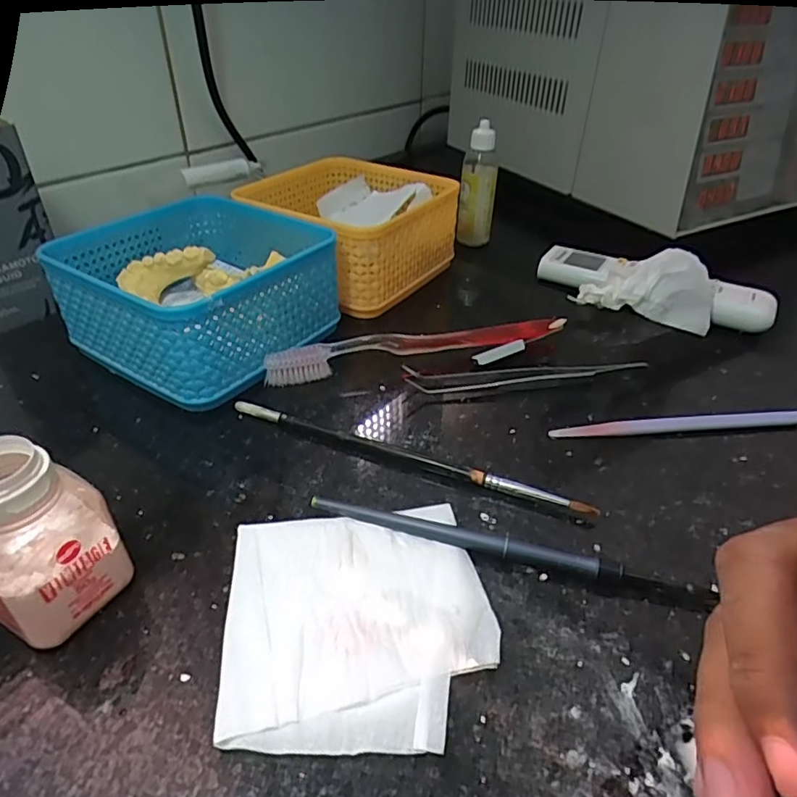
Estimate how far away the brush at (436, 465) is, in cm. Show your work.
Edges: (235, 407), (598, 513)
Actual span across the view ≈ 18.6 cm
Apparent span = sqrt((598 - 235)^2 + (513 - 407)^2) = 378 px
Focal length ≈ 560 px
Distance from the camera = focal length * actual span / apparent span = 560 * 18.6 / 378 = 27.6 cm
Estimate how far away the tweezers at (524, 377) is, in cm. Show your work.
Edges: (403, 371), (647, 366)
Actual span across the view ≈ 14.3 cm
Apparent span = sqrt((647 - 403)^2 + (371 - 366)^2) = 244 px
Distance from the camera = focal length * actual span / apparent span = 560 * 14.3 / 244 = 32.8 cm
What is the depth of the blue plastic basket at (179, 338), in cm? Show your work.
Edges: (39, 265), (336, 265)
Actual span across the view ≈ 18.3 cm
Apparent span = 336 - 39 = 297 px
Distance from the camera = focal length * actual span / apparent span = 560 * 18.3 / 297 = 34.5 cm
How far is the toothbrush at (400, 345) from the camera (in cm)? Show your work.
Edges: (265, 373), (565, 318)
Actual span across the view ≈ 18.5 cm
Apparent span = sqrt((565 - 265)^2 + (373 - 318)^2) = 305 px
Distance from the camera = focal length * actual span / apparent span = 560 * 18.5 / 305 = 34.0 cm
